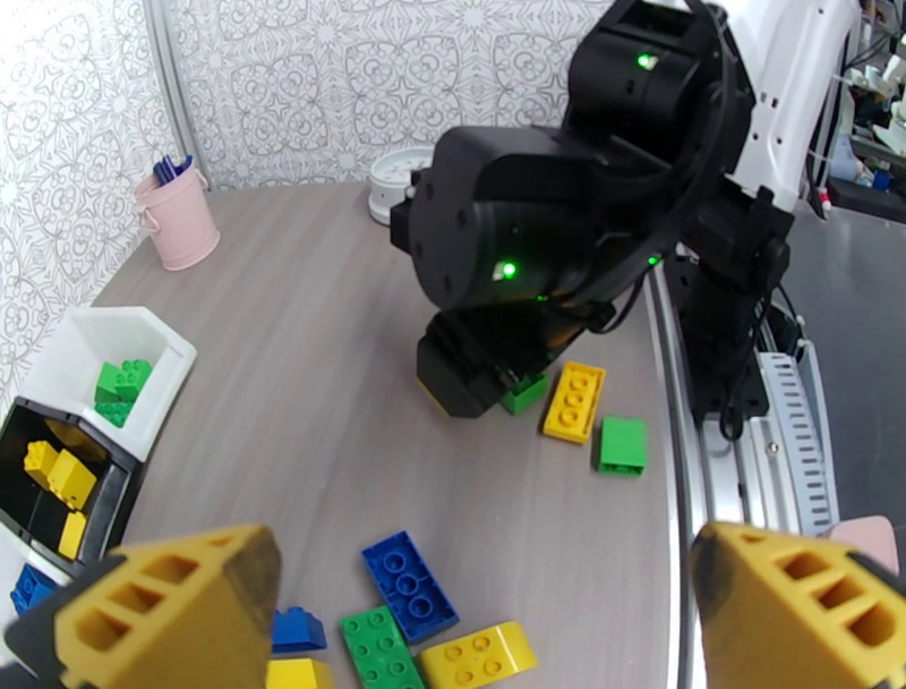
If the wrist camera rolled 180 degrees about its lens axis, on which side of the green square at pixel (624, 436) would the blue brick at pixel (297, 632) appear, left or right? Right
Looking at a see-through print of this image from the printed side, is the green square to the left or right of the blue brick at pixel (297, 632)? Right
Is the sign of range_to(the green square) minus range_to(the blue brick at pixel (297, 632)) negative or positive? Positive
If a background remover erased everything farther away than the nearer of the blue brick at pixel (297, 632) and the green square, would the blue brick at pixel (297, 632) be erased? No
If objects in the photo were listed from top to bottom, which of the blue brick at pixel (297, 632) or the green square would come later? The blue brick
